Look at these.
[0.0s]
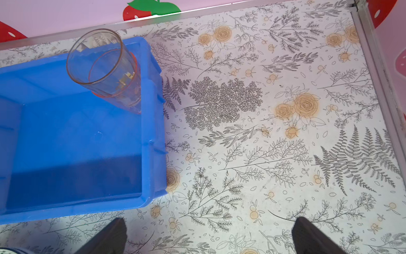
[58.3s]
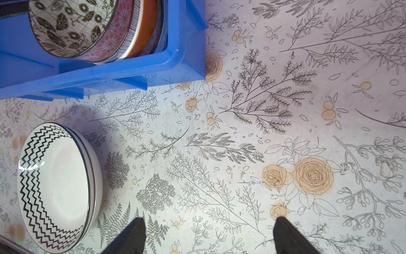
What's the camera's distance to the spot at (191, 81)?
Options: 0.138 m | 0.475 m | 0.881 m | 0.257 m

0.257 m

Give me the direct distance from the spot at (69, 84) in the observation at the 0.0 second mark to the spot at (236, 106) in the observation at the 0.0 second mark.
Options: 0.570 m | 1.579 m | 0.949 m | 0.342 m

0.342 m

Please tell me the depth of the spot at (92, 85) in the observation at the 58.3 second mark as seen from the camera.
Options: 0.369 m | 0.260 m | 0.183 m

0.260 m

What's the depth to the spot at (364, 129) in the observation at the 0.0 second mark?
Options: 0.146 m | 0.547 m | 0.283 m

0.283 m

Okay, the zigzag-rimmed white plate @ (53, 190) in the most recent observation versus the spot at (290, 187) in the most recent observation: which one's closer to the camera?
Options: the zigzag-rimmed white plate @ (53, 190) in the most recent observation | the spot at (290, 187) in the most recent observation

the spot at (290, 187) in the most recent observation

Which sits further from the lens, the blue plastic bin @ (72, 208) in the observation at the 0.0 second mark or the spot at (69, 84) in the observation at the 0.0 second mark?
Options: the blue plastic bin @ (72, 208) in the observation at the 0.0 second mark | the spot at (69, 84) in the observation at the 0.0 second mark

the spot at (69, 84) in the observation at the 0.0 second mark

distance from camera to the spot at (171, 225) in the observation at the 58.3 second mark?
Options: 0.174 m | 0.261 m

0.261 m

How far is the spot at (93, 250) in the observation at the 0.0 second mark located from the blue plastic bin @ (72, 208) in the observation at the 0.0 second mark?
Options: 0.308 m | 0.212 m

0.212 m

